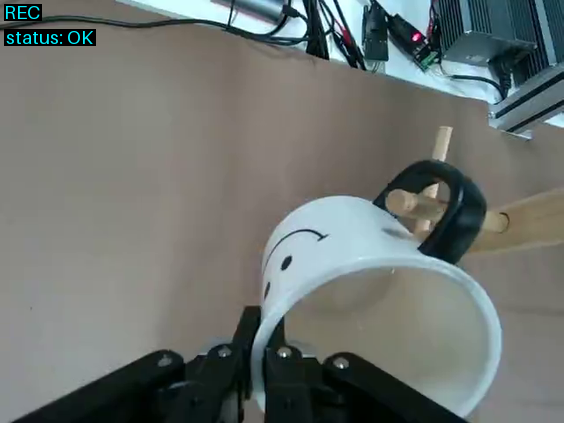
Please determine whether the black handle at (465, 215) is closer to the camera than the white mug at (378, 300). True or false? True
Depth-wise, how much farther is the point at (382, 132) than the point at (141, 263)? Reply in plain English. Just about 9.9 centimetres.
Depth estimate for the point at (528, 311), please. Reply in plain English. Estimated at 42.4 centimetres.
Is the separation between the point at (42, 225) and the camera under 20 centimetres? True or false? False
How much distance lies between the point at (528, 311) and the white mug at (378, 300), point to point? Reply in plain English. Roughly 34.9 centimetres.
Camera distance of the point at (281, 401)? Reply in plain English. Roughly 7.9 centimetres from the viewpoint.
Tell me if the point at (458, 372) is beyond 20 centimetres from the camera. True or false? False
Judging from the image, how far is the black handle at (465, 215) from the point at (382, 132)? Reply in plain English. It comes to 33.0 centimetres.
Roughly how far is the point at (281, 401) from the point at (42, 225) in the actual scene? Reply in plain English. About 33.7 centimetres, straight-line.
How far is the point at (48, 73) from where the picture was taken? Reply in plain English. Around 35.8 centimetres.
